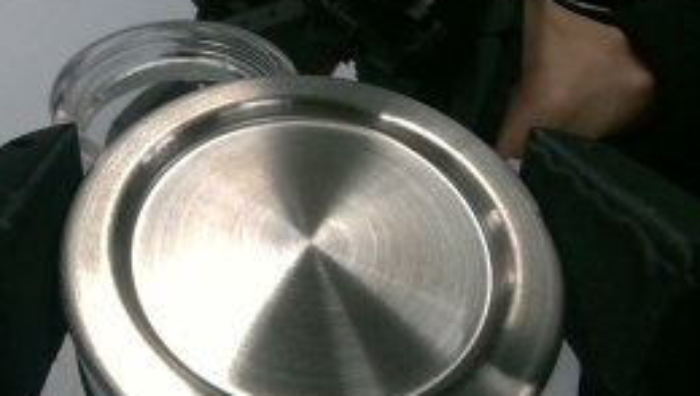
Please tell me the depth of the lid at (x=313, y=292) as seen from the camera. 8.4 cm
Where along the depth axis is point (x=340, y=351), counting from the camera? 7.8 cm
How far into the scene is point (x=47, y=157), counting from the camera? 8.6 cm
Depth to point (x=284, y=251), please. 8.7 cm
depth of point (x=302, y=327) 8.0 cm
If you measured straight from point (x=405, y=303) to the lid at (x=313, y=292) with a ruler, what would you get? 1.3 cm
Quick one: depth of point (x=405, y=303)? 8.5 cm
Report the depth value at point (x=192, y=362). 7.3 cm
